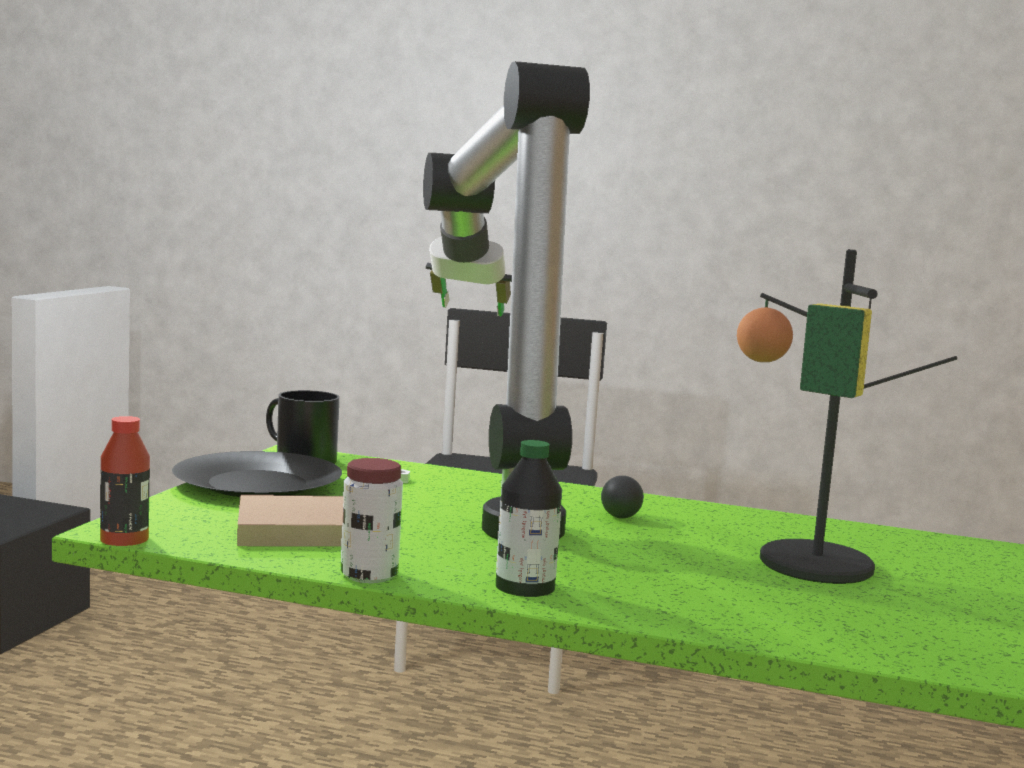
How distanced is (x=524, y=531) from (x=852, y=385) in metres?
0.369

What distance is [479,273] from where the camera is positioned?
1.716 metres

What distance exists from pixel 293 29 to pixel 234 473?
255.9cm

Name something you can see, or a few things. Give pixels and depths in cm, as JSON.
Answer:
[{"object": "bottle", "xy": [124, 485], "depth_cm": 131.8}, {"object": "plate", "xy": [257, 472], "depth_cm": 167.0}]

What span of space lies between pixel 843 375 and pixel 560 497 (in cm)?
31.8

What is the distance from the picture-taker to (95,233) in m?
4.088

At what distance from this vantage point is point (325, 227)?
3.936m

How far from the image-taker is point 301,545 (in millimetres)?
1369

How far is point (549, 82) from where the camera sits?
138.6 centimetres

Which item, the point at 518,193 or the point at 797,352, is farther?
the point at 797,352

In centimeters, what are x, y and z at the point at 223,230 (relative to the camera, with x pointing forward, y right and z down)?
(400.2, -97.1, -51.7)

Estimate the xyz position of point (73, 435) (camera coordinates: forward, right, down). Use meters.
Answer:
(3.313, -1.222, 0.143)

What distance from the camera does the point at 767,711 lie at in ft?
9.192

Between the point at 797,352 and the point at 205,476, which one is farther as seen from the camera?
the point at 797,352

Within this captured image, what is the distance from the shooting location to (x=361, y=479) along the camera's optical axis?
124.1cm

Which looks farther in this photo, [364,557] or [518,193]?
[518,193]

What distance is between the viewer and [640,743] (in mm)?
2597

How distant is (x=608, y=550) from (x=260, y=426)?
2.830 meters
